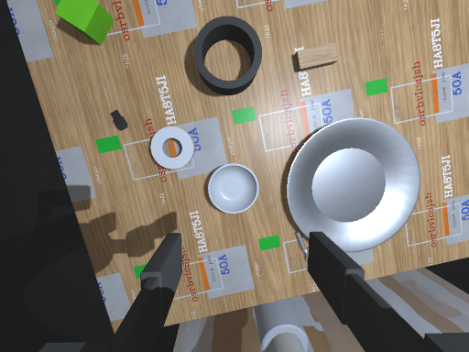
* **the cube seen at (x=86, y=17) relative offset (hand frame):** Left by 20.3cm / up by 23.2cm / forward by 23.5cm
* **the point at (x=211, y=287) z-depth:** 42.6cm
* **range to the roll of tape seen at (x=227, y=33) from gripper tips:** 34.5cm
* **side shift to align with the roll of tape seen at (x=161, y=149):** Left by 11.5cm
